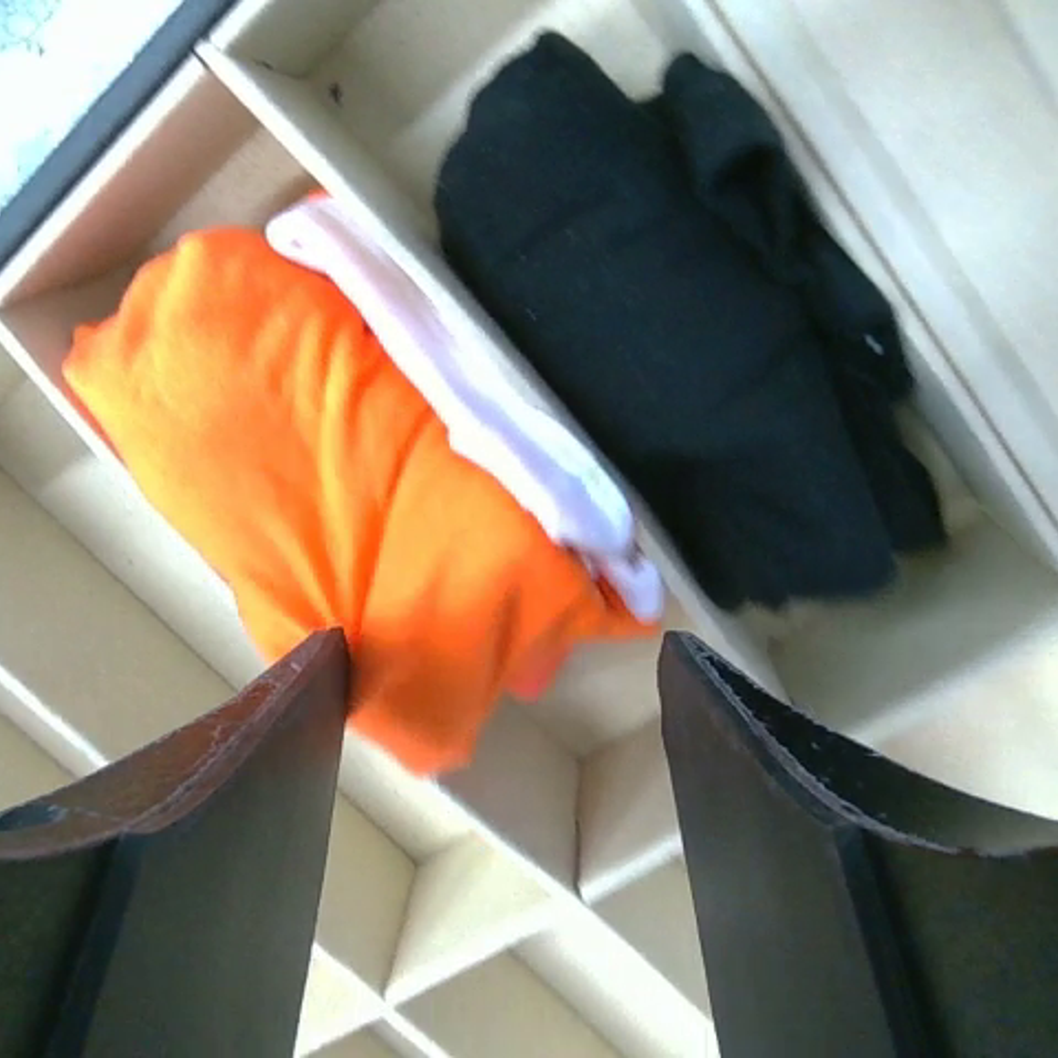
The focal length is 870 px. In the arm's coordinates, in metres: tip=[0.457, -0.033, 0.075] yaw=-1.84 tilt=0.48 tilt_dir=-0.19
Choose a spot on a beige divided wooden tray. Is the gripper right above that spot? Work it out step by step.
Beige divided wooden tray: pixel (18, 627)
Spot straight below the gripper: (504, 651)
Offset right in the picture ≈ -0.105 m
Offset up in the picture ≈ -0.011 m, after correcting for the viewing angle (in raw pixels, the point is above the landing spot)
Picture right, in the arm's axes = (cos(yaw), sin(yaw)) = (cos(-1.84), sin(-1.84)) = (-0.266, -0.964)
Picture up, in the arm's axes = (-sin(yaw), cos(yaw)) = (0.964, -0.266)
Move = offset right × picture right + offset up × picture up = -0.105 × (-0.266, -0.964) + (-0.011) × (0.964, -0.266) = (0.017, 0.104) m
Target = tip + move = (0.457, -0.033) + (0.017, 0.104) = (0.474, 0.071) m
Length of the move = √(0.017² + 0.104²) = 0.105 m
Lined up (within 0.02 m)? 0.105 ≥ 0.02, so no
